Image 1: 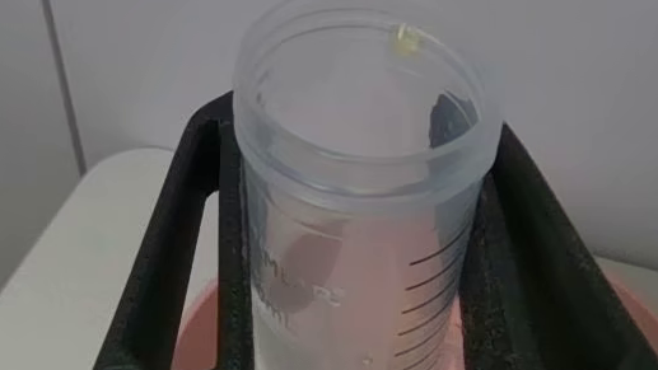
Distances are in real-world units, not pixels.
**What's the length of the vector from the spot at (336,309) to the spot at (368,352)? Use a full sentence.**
The vector from the spot at (336,309) to the spot at (368,352) has a length of 0.010 meters.

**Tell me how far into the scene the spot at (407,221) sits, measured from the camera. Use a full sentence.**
From the lens, the spot at (407,221) is about 0.101 meters away.

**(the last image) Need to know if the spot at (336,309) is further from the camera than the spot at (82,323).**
No

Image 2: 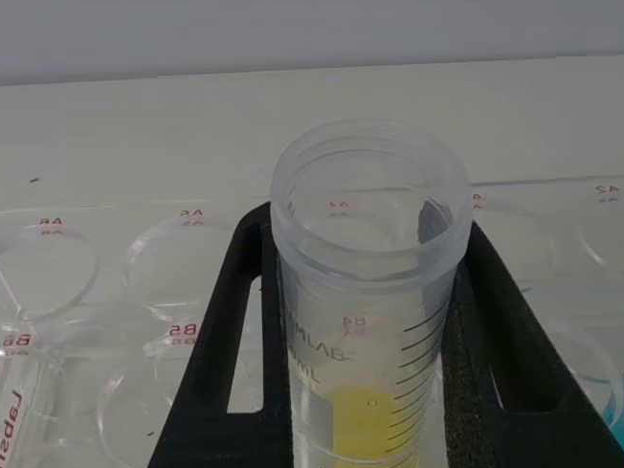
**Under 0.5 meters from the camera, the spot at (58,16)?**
Yes

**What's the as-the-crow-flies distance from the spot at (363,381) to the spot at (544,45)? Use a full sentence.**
Measured point to point, the spot at (363,381) and the spot at (544,45) are 0.285 meters apart.

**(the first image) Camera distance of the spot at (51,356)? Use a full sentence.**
Relative to the camera, the spot at (51,356) sits at a depth of 0.319 meters.

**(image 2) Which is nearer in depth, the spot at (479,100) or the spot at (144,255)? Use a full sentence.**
Between the spot at (144,255) and the spot at (479,100), the nearer to the camera turns out to be the spot at (144,255).

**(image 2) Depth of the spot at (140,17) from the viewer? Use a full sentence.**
The camera is separated from the spot at (140,17) by 0.313 meters.

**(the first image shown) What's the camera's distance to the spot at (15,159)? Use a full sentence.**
The spot at (15,159) sits 0.418 meters from the camera.

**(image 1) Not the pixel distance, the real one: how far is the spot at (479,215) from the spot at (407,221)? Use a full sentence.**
The actual distance between the spot at (479,215) and the spot at (407,221) is close to 0.011 meters.

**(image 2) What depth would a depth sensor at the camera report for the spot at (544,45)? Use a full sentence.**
Along the camera's viewing axis, the spot at (544,45) is 0.336 meters out.

